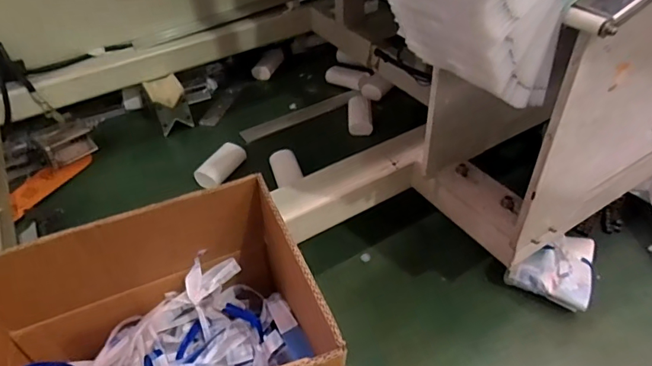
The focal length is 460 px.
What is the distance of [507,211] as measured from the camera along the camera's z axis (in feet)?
2.362

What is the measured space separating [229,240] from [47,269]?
8.20 inches

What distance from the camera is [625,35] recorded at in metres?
0.494

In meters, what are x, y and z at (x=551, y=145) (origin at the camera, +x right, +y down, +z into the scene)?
(0.266, -0.044, 0.539)

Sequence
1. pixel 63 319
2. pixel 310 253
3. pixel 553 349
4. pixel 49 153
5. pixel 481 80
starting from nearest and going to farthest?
pixel 481 80
pixel 63 319
pixel 553 349
pixel 310 253
pixel 49 153

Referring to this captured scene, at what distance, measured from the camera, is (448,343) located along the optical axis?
80.7 cm

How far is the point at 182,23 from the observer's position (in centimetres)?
137.0

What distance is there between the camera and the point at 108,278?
1.858 feet

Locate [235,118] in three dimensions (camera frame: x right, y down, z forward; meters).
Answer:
(-0.272, -0.193, 1.365)

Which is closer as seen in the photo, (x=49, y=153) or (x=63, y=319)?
(x=63, y=319)

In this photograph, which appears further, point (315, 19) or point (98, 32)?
point (315, 19)

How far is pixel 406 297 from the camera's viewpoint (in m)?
0.885

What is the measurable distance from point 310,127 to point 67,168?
65.9 cm

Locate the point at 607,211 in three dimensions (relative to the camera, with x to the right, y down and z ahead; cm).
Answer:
(62.6, 6.4, 101.3)

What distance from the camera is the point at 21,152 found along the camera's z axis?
1231 millimetres

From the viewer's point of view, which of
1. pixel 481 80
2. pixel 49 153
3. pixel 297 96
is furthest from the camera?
pixel 297 96

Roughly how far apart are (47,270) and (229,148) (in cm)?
66.6

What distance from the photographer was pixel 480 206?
75.1cm

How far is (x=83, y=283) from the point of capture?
55.2 centimetres

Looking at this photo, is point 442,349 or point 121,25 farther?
point 121,25

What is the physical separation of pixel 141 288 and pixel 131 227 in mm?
113

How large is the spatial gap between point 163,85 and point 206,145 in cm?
20.9

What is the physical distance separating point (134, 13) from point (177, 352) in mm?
1043
